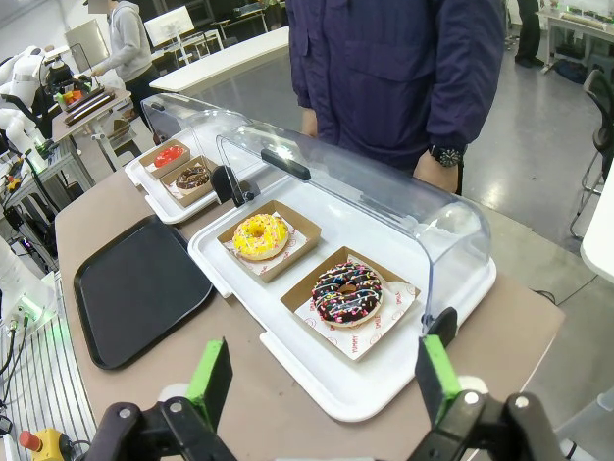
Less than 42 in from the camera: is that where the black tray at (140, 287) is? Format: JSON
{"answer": true}

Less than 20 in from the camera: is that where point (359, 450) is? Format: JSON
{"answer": true}

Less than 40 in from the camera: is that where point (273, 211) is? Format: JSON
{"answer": true}

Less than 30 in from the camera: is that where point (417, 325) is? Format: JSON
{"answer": true}

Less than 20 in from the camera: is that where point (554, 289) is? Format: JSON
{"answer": false}

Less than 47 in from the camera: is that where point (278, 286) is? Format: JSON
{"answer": true}

